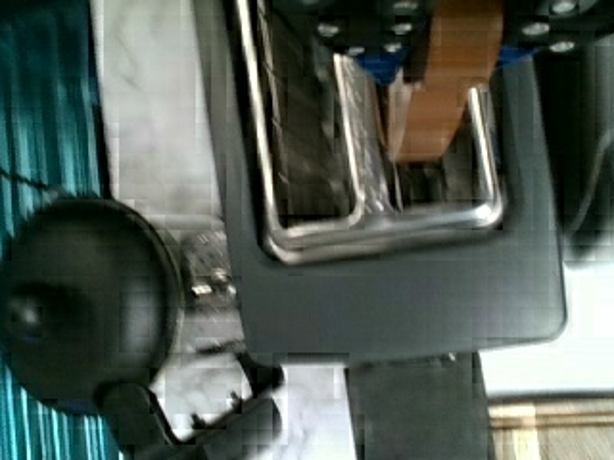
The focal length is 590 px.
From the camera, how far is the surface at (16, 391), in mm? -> 516 mm.
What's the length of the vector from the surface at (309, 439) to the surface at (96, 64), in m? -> 0.350 m.
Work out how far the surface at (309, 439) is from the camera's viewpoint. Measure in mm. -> 431 mm.
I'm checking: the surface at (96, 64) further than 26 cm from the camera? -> Yes.
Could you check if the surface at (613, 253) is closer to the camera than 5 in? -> No.
